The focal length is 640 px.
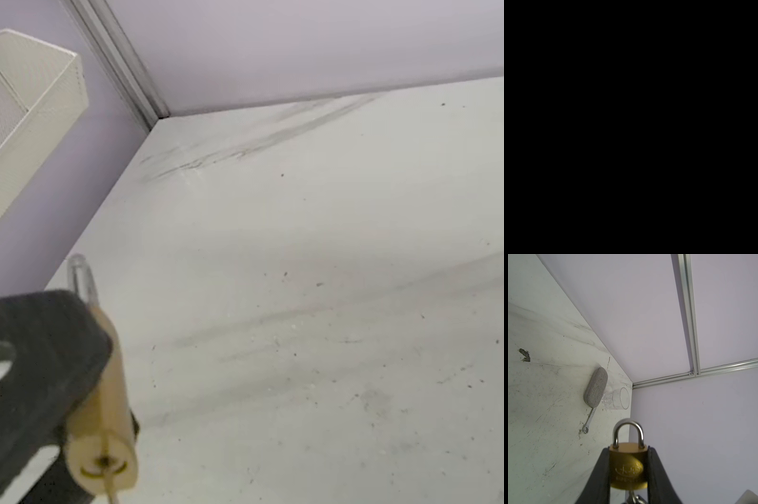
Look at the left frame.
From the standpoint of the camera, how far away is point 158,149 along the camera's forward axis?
79.1 cm

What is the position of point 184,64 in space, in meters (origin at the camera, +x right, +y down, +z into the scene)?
(-0.090, -0.220, 0.792)

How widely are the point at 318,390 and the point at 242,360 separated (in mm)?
71

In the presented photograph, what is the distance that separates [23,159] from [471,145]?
38.1cm

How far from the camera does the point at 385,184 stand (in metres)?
0.574

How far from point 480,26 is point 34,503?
0.589m

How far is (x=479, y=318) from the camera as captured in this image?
1.484ft

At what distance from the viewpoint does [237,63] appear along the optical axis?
2.468ft

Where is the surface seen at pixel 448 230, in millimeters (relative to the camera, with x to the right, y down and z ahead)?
(139, -16, 512)

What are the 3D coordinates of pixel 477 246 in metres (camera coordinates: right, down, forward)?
(0.153, -0.005, 0.490)

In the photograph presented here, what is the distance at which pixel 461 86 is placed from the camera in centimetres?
61.3

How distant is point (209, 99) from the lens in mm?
818

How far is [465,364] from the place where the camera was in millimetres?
436

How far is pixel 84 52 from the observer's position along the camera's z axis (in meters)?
0.778

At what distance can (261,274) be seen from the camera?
0.565 metres

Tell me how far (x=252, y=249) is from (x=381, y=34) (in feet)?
0.776
